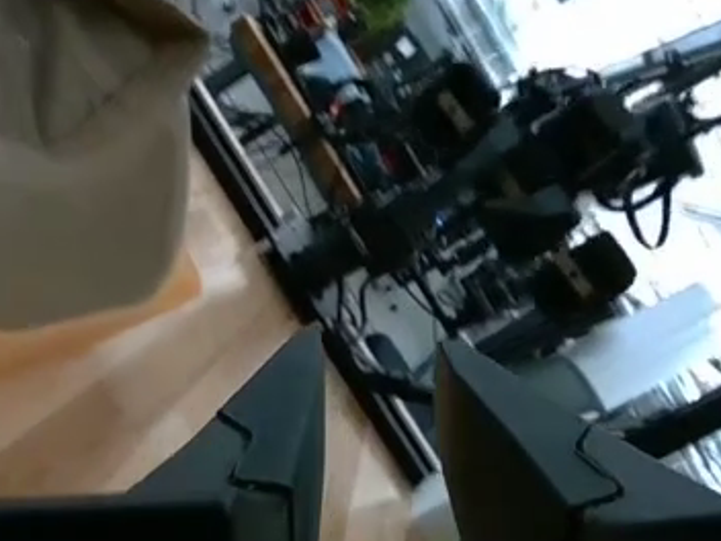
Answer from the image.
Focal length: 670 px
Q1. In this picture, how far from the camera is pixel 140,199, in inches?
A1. 13.7

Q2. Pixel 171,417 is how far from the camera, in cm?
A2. 41.0

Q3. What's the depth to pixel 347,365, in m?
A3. 0.801

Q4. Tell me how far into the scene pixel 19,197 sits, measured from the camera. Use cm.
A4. 33.3

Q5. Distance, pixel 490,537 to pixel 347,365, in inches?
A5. 28.5

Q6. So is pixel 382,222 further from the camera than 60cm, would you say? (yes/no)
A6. yes

